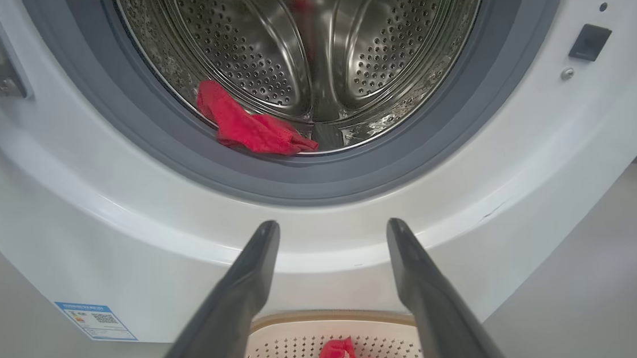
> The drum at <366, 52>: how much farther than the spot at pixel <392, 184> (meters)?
I'd say 0.252 metres.
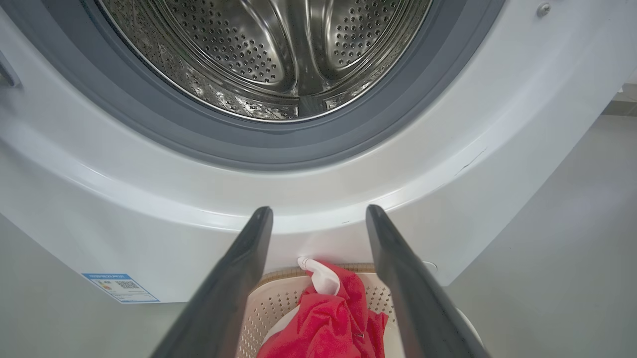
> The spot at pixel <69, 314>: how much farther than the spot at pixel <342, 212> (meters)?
I'd say 0.119 metres.
